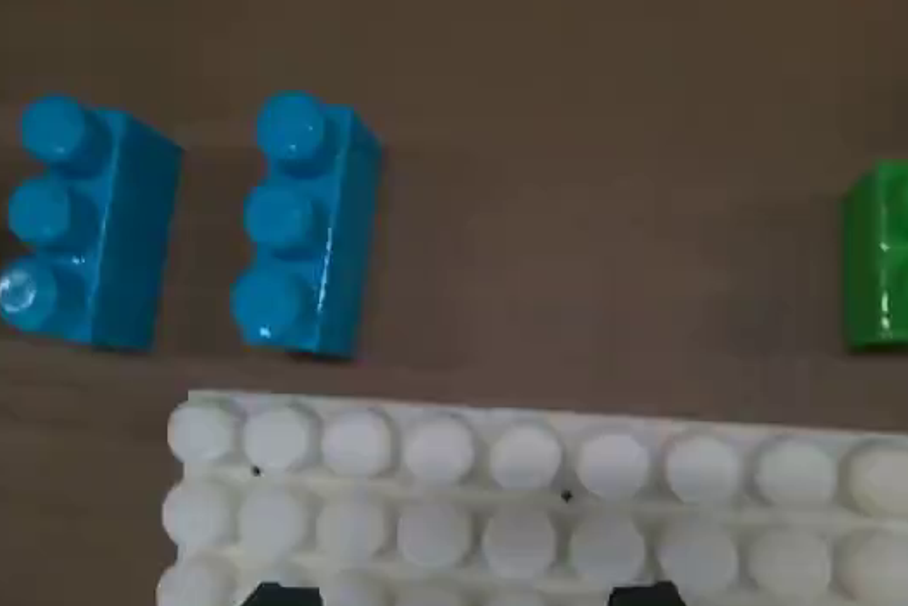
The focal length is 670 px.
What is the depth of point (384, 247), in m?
0.288
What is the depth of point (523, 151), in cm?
28.2
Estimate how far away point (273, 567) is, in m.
0.257
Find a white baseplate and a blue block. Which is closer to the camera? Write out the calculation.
White baseplate: at (869, 577), depth ≈ 22.5 cm
Blue block: at (94, 220), depth ≈ 26.2 cm
Compare the depths: 22.5 < 26.2
Answer: white baseplate
